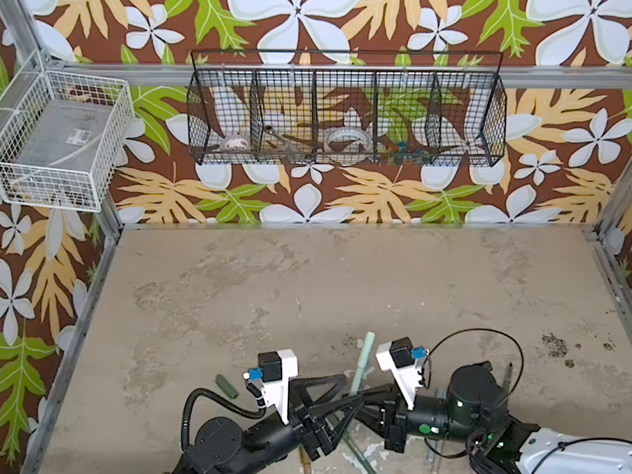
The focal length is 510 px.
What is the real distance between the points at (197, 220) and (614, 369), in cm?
97.3
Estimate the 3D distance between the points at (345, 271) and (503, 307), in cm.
34.8
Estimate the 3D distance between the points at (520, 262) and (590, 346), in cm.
23.7
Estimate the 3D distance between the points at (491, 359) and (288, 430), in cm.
49.9
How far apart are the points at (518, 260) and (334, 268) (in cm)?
42.0
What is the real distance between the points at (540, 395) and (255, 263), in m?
0.650
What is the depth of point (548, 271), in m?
1.151
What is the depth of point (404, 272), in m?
1.144
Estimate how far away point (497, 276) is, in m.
1.135
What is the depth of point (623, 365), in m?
1.001
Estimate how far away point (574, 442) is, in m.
0.582
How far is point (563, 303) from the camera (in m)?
1.088
